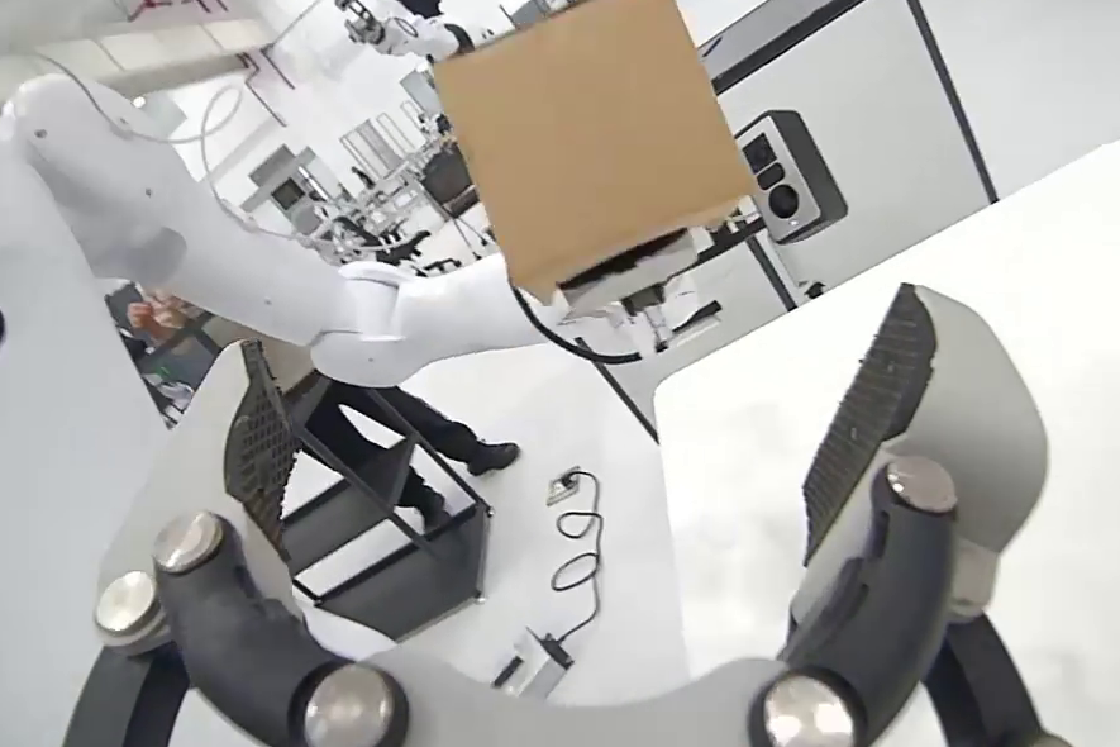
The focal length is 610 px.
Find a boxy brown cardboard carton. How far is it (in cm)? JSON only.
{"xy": [596, 143], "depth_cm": 18.3}
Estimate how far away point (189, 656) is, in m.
0.065
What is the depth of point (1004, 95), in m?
2.162
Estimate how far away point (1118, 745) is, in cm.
28.6
